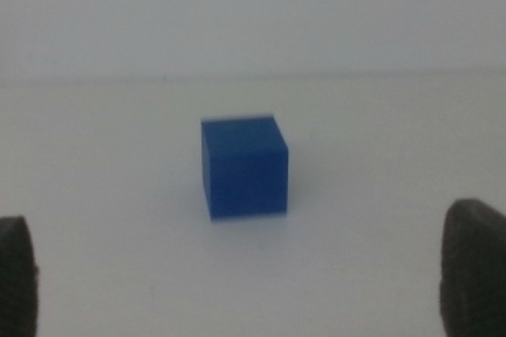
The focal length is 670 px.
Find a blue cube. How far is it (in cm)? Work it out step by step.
Location: (244, 143)
Edges: (242, 118), (248, 214)
Apparent span = √((248 − 242)² + (214 − 118)²) = 96 px
Physical span ≈ 6.8 cm
Depth = focal length × physical span ÷ apparent span = 670 × 6.8 ÷ 96 = 47.5 cm
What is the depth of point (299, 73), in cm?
66.6
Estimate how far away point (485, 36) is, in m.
0.65
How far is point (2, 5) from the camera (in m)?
0.63
